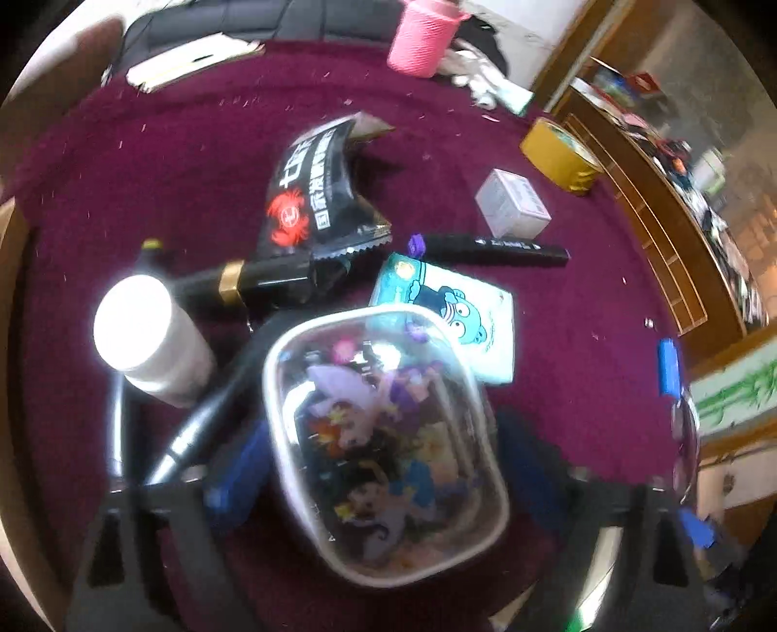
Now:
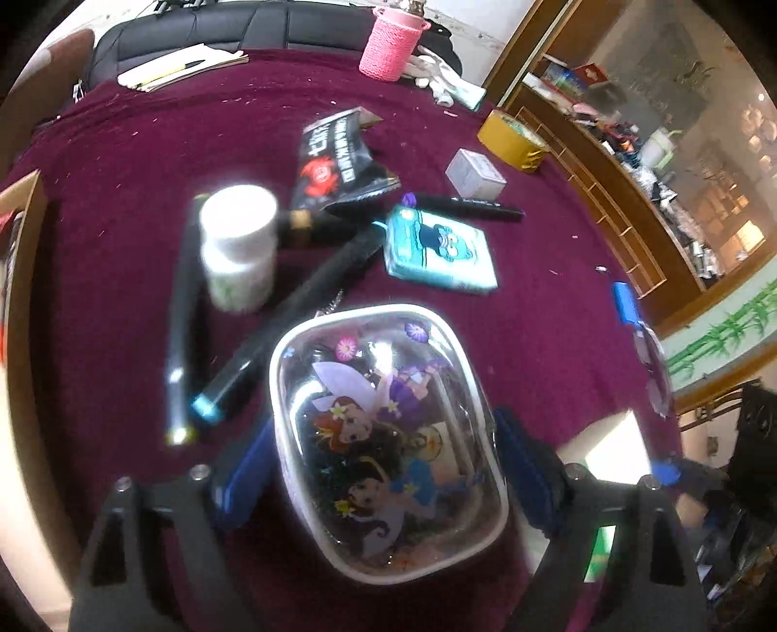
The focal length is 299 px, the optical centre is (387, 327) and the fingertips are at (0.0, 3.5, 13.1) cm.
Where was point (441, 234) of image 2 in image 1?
[447, 303]
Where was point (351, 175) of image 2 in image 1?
[326, 220]
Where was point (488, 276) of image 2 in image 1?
[504, 367]
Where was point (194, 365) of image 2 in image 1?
[135, 447]
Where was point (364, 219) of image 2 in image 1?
[341, 281]
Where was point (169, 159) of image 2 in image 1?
[149, 179]
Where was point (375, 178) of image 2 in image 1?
[359, 225]
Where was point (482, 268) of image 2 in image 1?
[497, 355]
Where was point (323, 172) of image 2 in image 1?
[291, 213]
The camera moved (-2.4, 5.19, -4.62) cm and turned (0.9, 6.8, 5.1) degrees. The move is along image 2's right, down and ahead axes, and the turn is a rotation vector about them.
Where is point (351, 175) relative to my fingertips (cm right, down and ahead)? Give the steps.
Same point in image 1: (326, 220)
Lens distortion: large, but it mostly cancels out here
Corrected for the turn = (326, 220) rotated by (-0.9, -6.8, -5.1) degrees = (279, 229)
Shift in x = 279 - 351 = -72 px
Pixels from centre = 279 - 387 = -108 px
Depth = (focal length * move right - pixels from centre * move ahead) / shift = (299 * (-2.4) - (-108) * (-4.62)) / (-72) = (-717.6 - 498.96) / (-72) = -1216.56 / (-72) = 16.9 cm
Right of the camera ~ -2.2 cm
Down from the camera ~ -9.5 cm
Offset = (right, down, depth) - fingertips = (-2.2, -9.5, 16.9) - (0.0, 3.5, 13.1) = (-2.2, -13.0, 3.8) cm
Would closing now pinch that exact spot? no
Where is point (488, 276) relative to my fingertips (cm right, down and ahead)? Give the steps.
Same point in image 1: (504, 367)
Lens distortion: small
Corrected for the turn = (504, 367) rotated by (-0.9, -6.8, -5.1) degrees = (468, 362)
Shift in y = 362 - 276 = 86 px
Pixels from centre = 362 - 327 = 35 px
Depth = (focal length * move down - pixels from centre * move ahead) / shift = (299 * 5.19 - 35 * (-4.62)) / 86 = (1551.81 - (-161.7)) / 86 = 1713.51 / 86 = 19.9 cm
Right of the camera ~ 7.1 cm
Down from the camera ~ -3.5 cm
Offset = (right, down, depth) - fingertips = (7.1, -3.5, 19.9) - (0.0, 3.5, 13.1) = (7.1, -7.0, 6.8) cm
Would closing now pinch that exact spot? no
